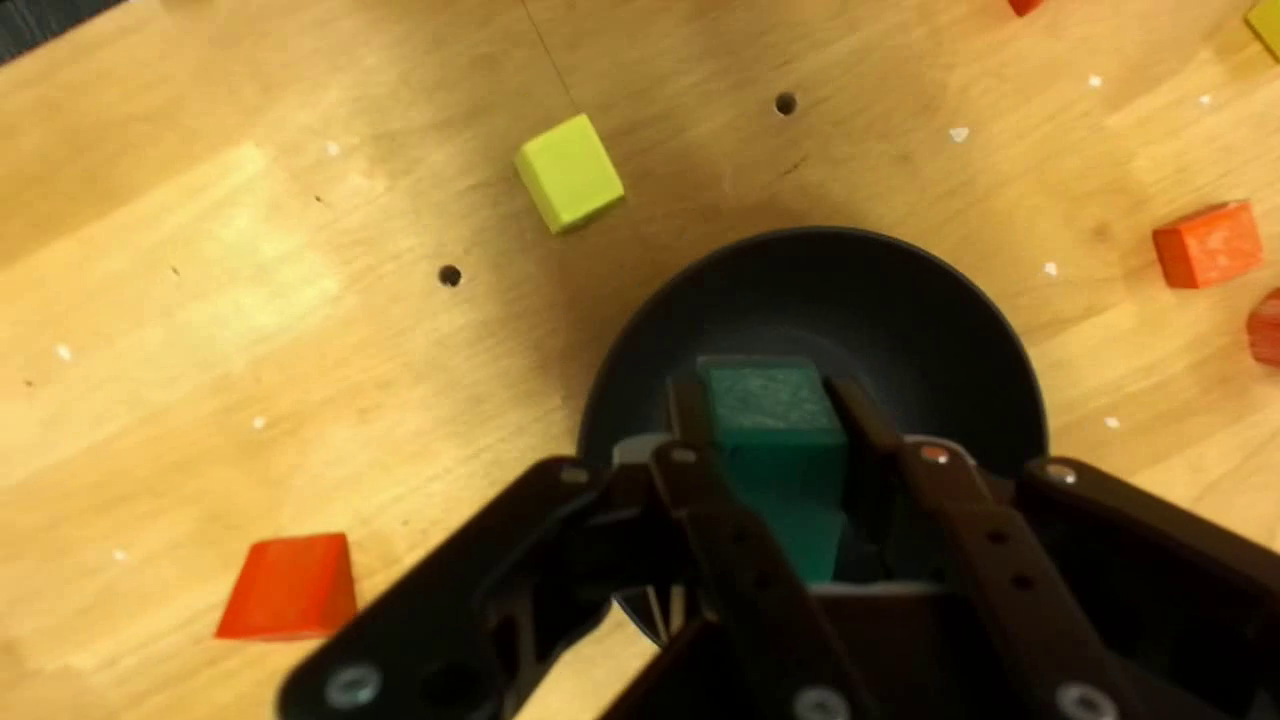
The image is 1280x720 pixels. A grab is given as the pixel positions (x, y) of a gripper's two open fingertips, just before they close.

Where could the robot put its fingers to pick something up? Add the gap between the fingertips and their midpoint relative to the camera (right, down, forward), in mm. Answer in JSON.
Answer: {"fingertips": [[288, 522], [302, 643]], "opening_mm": 54, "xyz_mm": [-147, 93, 310]}

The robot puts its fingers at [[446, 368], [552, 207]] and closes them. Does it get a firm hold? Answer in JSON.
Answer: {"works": false, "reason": "finger_hits_object"}

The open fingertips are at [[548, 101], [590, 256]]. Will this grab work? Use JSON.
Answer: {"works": true}

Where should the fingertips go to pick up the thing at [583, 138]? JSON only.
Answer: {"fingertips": [[511, 212], [631, 150]]}

